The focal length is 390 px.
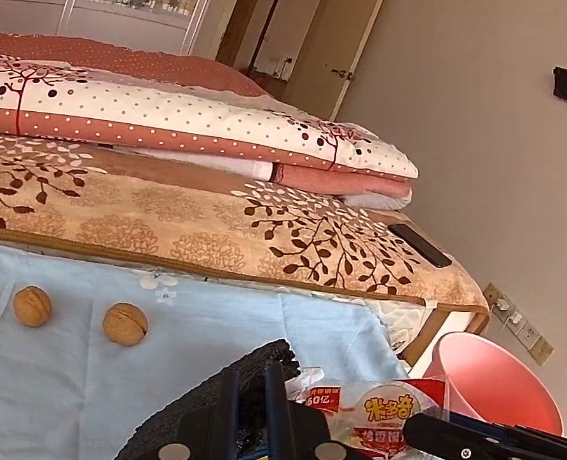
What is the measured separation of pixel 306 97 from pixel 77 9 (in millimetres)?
1951

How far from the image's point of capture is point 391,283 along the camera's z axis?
26.20 inches

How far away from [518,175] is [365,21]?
5.706ft

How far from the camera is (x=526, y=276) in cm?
138.1

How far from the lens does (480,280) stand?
1.588 m

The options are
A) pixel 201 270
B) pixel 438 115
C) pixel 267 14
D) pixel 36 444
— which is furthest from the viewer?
pixel 267 14

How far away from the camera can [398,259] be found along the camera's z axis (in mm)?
714

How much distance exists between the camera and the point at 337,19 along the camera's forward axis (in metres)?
2.946

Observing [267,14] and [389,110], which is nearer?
[389,110]

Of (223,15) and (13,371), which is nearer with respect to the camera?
(13,371)

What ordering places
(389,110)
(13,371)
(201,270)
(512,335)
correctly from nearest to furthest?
(13,371)
(201,270)
(512,335)
(389,110)

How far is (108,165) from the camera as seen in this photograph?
0.595 metres

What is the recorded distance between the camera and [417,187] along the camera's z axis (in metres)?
2.061

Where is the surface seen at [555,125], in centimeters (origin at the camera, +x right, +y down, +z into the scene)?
(116.1, -48.0, 133.6)

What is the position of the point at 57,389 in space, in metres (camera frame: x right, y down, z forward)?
(-0.166, 0.114, 0.235)

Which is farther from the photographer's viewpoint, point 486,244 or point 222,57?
point 222,57

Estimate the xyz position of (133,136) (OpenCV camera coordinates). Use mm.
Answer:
(-259, -170, 643)

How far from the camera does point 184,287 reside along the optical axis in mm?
399

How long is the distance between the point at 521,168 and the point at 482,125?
1.073 ft

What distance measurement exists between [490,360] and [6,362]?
59.7 centimetres

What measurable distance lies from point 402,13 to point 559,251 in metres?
1.904

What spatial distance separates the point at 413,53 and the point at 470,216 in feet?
3.803

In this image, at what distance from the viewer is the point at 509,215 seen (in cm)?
150.6
